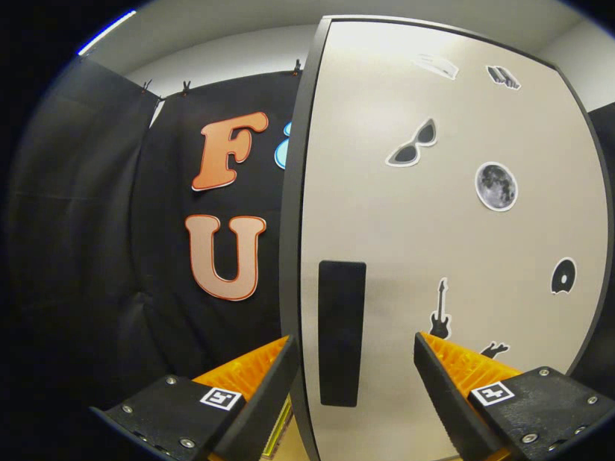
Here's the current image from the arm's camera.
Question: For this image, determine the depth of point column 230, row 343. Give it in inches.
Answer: 30.6 inches.

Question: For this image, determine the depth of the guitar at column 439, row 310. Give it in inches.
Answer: 6.6 inches.

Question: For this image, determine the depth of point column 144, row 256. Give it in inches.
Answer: 32.3 inches.

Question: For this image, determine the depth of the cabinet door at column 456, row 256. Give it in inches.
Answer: 6.6 inches.

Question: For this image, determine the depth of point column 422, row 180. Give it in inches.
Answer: 6.9 inches.

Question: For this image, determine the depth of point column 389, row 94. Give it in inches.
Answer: 7.2 inches.

